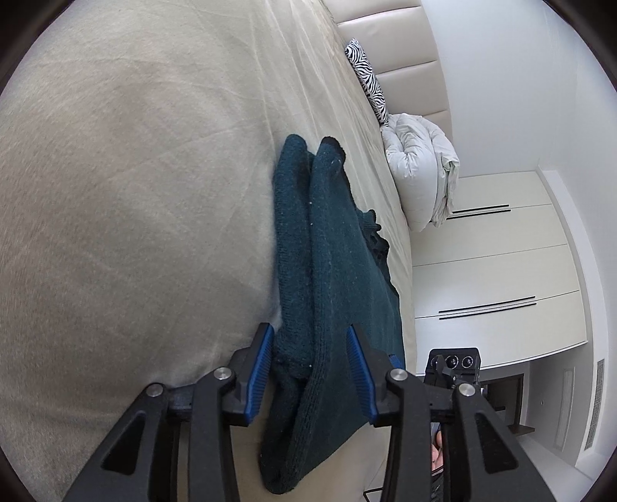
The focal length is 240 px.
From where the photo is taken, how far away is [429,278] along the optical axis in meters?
1.87

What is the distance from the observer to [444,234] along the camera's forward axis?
6.312 ft

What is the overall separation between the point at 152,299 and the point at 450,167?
1352 mm

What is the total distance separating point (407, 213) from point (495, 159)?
4.958ft

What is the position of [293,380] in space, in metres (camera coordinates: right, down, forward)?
(-0.007, 0.053, 0.103)

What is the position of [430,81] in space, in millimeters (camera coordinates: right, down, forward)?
(817, -1250, 1065)

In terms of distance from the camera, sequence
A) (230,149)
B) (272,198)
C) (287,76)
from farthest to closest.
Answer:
(287,76) → (272,198) → (230,149)

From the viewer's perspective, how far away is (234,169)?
0.321 feet

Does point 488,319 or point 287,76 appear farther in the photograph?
point 488,319

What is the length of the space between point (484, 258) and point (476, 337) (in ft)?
2.27

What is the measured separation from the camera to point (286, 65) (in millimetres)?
162

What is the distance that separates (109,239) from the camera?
0.152 feet

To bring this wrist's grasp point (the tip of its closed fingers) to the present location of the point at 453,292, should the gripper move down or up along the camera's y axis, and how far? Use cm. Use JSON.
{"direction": "down", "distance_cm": 18.0}

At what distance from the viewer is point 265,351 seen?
0.09m

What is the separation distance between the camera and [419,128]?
3.426 ft

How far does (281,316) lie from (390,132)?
1410 mm

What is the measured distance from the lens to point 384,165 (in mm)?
888

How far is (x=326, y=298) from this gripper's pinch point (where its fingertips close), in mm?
21

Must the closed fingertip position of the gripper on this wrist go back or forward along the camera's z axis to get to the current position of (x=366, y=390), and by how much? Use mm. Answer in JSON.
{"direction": "back", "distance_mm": 55}

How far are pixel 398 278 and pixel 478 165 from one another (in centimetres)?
211.4

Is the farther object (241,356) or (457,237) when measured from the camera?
(457,237)

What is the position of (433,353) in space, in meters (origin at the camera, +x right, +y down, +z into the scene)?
(0.202, 0.141, 0.329)

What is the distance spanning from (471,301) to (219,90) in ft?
6.87

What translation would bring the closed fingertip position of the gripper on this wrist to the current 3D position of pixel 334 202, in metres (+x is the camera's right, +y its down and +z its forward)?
(0.019, -0.082, 0.036)

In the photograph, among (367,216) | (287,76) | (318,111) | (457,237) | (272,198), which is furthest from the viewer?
(457,237)

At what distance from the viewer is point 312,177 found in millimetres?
150
